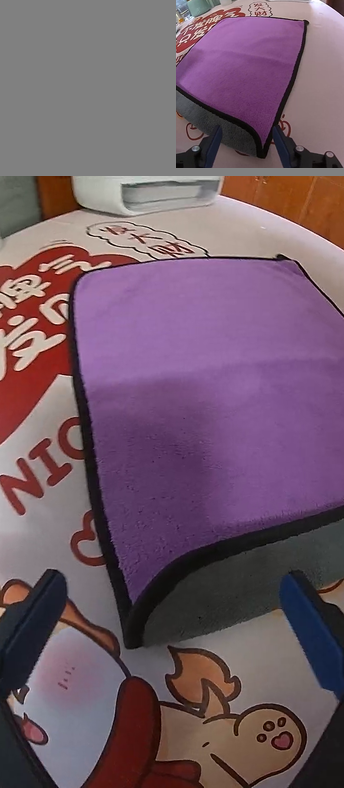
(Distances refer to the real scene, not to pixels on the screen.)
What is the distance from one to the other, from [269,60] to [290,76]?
0.051m

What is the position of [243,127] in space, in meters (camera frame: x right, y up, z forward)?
(-0.019, -0.053, 0.125)

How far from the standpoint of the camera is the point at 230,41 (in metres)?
0.247

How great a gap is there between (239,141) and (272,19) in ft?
1.059

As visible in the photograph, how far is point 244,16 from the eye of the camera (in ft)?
1.096

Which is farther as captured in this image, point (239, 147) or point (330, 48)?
point (330, 48)

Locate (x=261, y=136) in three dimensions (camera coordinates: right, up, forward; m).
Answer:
(0.002, -0.069, 0.134)

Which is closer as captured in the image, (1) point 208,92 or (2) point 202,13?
(1) point 208,92

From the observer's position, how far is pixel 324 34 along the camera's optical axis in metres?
0.245

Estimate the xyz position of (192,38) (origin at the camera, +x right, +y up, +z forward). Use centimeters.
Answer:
(-23.3, 17.4, 31.3)

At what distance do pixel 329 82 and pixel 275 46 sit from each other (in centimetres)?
12.8

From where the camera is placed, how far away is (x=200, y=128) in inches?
5.55

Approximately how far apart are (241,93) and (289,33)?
7.37 inches

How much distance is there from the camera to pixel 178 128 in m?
0.152

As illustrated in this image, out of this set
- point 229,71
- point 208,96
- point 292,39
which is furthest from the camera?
point 292,39

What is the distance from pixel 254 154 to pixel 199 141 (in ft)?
0.309

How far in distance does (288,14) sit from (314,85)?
0.286m

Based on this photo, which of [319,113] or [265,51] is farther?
[265,51]

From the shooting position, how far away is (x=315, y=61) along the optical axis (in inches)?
7.68

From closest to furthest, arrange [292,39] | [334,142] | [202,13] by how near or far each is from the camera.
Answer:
1. [334,142]
2. [292,39]
3. [202,13]

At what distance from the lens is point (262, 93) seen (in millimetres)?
167

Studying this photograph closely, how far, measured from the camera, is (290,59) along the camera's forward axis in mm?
197

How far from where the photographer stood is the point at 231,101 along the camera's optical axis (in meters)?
0.166
